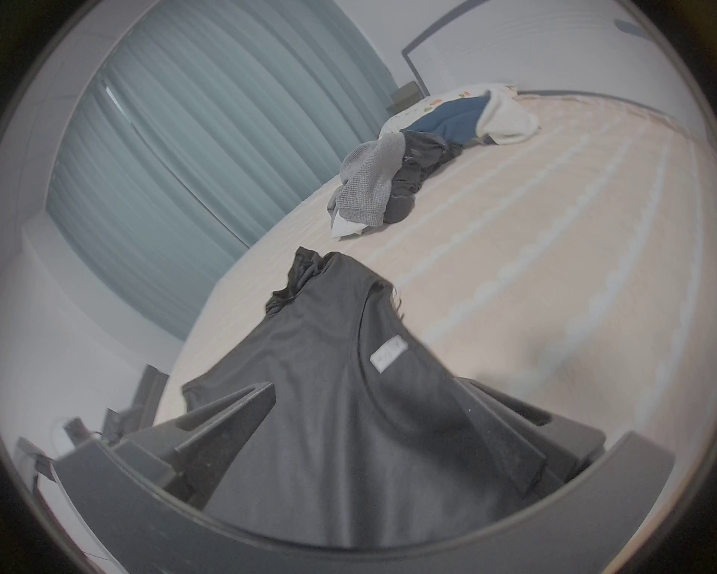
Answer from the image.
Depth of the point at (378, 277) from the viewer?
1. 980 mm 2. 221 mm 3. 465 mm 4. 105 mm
2.
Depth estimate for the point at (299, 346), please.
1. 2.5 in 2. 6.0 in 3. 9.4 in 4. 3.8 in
3.
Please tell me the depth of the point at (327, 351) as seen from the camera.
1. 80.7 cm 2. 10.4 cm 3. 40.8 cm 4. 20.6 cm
4.
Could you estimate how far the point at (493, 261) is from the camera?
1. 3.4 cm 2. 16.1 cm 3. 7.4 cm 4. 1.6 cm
2.
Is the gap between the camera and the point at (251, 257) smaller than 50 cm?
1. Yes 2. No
2.
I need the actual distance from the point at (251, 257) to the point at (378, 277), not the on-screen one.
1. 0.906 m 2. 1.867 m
1.
